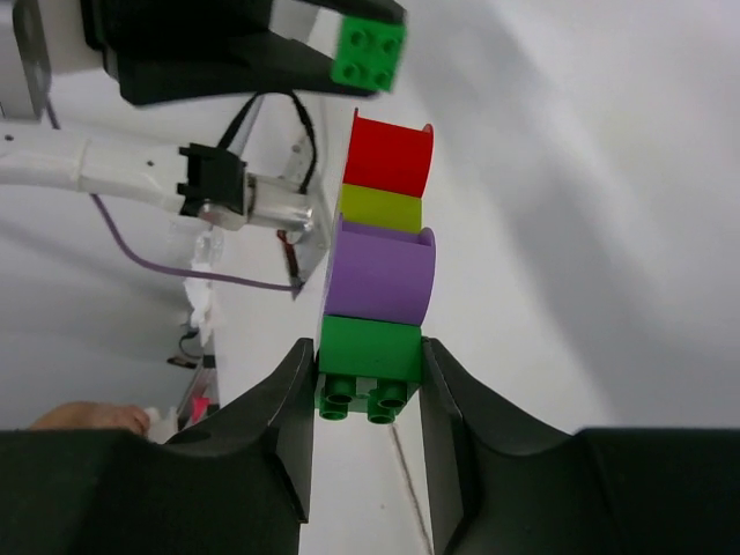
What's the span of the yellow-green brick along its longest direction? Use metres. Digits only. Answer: 0.031
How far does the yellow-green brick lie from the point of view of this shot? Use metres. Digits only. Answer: 0.169
